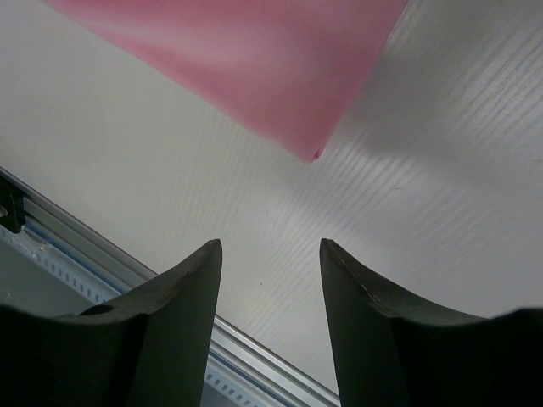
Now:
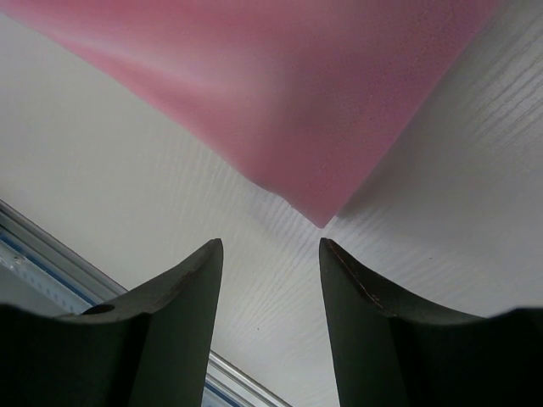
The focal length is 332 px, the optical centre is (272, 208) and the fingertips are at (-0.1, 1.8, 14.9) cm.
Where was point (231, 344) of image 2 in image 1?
[237, 306]
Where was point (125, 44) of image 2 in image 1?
[153, 30]
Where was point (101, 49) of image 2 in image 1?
[133, 36]
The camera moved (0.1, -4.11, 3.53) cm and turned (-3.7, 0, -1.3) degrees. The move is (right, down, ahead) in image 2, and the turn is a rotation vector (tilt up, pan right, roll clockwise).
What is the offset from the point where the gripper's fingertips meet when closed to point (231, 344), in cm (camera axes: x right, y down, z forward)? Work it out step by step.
Same point in image 1: (237, 306)
Lens distortion: small
Corrected for the turn = (237, 306) rotated by (3.7, 0, 1.3) degrees = (236, 282)
Shift in y = 282 - 344 = -62 px
Pixels from centre = 282 - 208 = 74 px
Depth = (focal length * move down - pixels from centre * move ahead) / shift = (332 * (-4.11) - 74 * 3.53) / (-62) = (-1364.52 - 261.22) / (-62) = -1625.74 / (-62) = 26.2 cm
Right of the camera = (x - centre x) * depth / focal length = (231 - 272) * 26.2 / 332 = -3.2 cm
Down from the camera = (y - centre y) * depth / focal length = (344 - 208) * 26.2 / 332 = 10.7 cm
From the fingertips = (right, down, depth) - fingertips = (-3.2, 10.7, 26.2) - (-0.1, 1.8, 14.9) = (-3.1, 8.9, 11.3) cm
Is that point where the fingertips would close? no
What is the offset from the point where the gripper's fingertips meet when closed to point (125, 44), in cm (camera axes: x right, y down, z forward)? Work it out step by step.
Same point in image 1: (153, 30)
Lens distortion: small
Corrected for the turn = (153, 30) rotated by (3.7, 0, 1.3) degrees = (153, -1)
Shift in y = -1 - 44 = -45 px
Pixels from centre = -1 - 208 = -209 px
Depth = (focal length * move down - pixels from centre * move ahead) / shift = (332 * (-4.11) - (-209) * 3.53) / (-45) = (-1364.52 - (-737.77)) / (-45) = -626.75 / (-45) = 13.9 cm
Right of the camera = (x - centre x) * depth / focal length = (125 - 272) * 13.9 / 332 = -6.2 cm
Down from the camera = (y - centre y) * depth / focal length = (44 - 208) * 13.9 / 332 = -6.9 cm
From the fingertips = (right, down, depth) - fingertips = (-6.2, -6.9, 13.9) - (-0.1, 1.8, 14.9) = (-6.1, -8.7, -1.0) cm
Is that point where the fingertips would close? no
